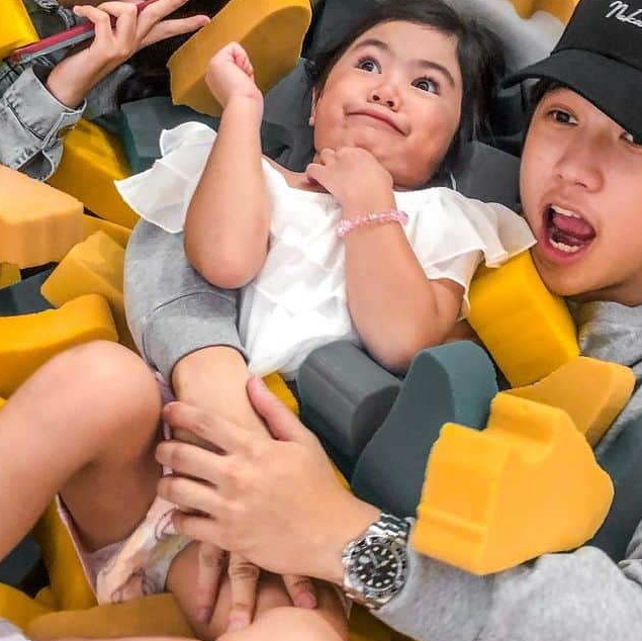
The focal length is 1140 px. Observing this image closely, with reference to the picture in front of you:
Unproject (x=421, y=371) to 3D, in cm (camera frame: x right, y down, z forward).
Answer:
(8, 4, 88)

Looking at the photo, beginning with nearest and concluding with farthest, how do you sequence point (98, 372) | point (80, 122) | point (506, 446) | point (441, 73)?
point (506, 446)
point (98, 372)
point (441, 73)
point (80, 122)

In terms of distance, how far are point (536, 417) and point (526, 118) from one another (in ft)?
1.71

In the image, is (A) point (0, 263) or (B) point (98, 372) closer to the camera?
(B) point (98, 372)

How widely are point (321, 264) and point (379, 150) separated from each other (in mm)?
142

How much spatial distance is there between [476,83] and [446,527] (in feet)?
1.89

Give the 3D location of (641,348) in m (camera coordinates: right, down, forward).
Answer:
(0.30, 0.03, 1.06)

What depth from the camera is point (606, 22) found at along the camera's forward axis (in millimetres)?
1059

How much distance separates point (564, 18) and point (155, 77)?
1.68ft

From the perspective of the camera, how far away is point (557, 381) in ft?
3.12

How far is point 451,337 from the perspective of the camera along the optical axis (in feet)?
3.68

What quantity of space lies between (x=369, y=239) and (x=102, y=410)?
11.4 inches

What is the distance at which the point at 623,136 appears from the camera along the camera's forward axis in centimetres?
104

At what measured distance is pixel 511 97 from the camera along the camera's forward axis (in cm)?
130

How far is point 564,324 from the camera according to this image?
41.6 inches

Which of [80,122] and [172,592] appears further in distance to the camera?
[80,122]

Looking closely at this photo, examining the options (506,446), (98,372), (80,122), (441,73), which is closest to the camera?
(506,446)

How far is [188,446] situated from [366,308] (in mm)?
212

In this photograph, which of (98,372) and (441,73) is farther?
(441,73)

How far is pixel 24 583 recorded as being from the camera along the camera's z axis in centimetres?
116

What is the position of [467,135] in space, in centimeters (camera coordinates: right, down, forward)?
(16, -20, 124)

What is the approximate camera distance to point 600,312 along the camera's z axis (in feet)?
3.59

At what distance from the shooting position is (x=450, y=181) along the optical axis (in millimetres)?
1244
